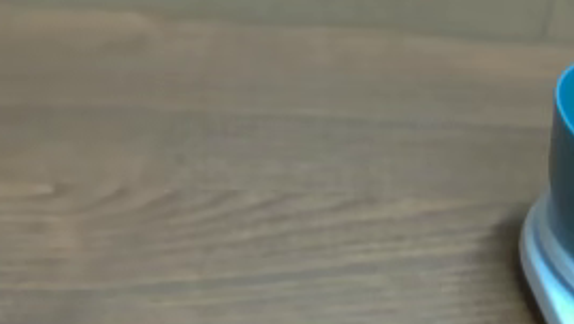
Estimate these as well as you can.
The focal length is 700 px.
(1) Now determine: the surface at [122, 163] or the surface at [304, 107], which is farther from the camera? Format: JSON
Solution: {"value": "surface at [304, 107]"}
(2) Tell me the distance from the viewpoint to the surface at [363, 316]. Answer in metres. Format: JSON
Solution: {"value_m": 0.336}
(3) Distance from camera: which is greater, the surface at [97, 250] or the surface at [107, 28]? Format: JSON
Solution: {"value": "surface at [107, 28]"}
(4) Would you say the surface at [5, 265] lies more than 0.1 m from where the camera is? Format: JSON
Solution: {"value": true}
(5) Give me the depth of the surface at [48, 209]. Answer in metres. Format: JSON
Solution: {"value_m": 0.376}
